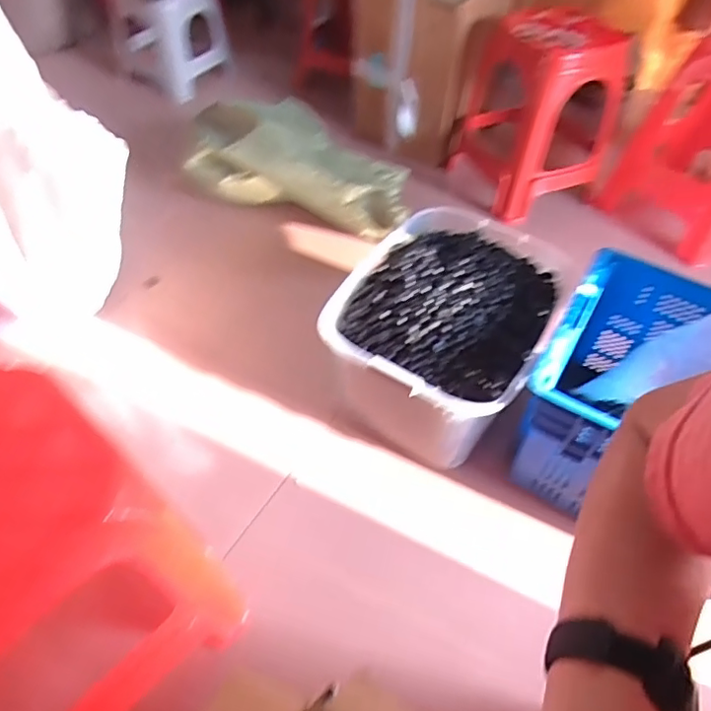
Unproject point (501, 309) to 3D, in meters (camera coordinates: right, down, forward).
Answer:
(0.263, -0.084, 1.038)

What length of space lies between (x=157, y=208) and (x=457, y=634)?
1102 mm

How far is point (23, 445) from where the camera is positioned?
58.1 cm

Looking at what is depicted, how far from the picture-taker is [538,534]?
1.052 m

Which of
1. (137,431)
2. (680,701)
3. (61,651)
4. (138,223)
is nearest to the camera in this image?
(680,701)

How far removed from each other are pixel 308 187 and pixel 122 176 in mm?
553

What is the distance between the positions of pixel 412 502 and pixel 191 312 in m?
0.703

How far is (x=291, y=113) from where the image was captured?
55.45 inches

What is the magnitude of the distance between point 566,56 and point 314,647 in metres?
1.404

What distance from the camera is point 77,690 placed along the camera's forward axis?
0.828 metres

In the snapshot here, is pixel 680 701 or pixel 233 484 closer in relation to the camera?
pixel 680 701

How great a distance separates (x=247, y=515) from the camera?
1.050 metres

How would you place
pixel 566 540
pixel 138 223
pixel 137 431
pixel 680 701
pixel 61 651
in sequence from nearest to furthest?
pixel 680 701 → pixel 61 651 → pixel 566 540 → pixel 137 431 → pixel 138 223

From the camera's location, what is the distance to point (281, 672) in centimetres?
87.9

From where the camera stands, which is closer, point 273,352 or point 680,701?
point 680,701

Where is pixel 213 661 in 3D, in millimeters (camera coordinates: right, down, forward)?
(-215, 464, 869)

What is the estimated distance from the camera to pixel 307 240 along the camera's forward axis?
1496mm

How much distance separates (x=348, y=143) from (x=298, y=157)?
631 millimetres

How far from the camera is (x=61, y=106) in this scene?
34.32 inches

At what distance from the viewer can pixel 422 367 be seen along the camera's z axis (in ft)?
3.208

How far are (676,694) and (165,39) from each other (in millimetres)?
1933

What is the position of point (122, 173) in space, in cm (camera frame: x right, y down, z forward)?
(-37.5, -29.4, 92.8)

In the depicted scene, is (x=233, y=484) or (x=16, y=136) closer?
(x=16, y=136)
